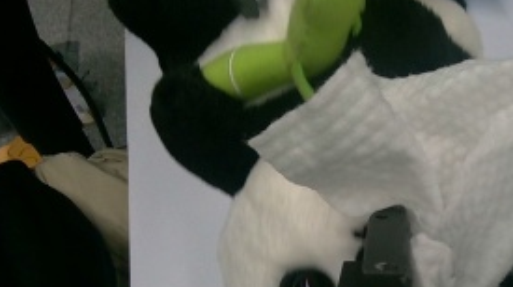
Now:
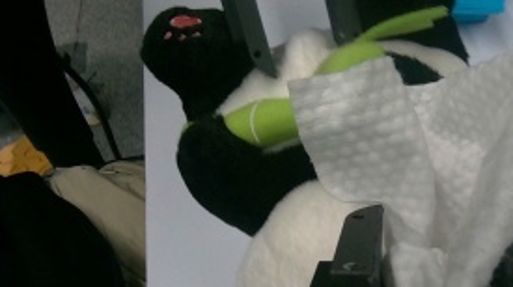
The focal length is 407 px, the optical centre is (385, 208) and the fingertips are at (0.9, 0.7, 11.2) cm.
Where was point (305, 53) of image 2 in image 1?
out of view
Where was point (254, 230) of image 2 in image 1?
[236, 188]
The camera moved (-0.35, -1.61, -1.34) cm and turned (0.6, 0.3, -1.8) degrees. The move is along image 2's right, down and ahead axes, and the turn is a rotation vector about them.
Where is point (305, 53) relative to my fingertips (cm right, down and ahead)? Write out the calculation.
In image 1: out of view, so can't triangulate
Depth ≈ 18.0 cm
Right of the camera = (x - centre x) × depth / focal length = (305 - 385) × 18.0 / 407 = -3.5 cm
Down from the camera = (y - centre y) × depth / focal length = (53 - 208) × 18.0 / 407 = -6.9 cm
From the fingertips = (right, down, depth) - fingertips = (-3.5, -6.9, 18.0) - (0.9, 0.7, 11.2) = (-4.4, -7.6, 6.8) cm
Between the fingers? no
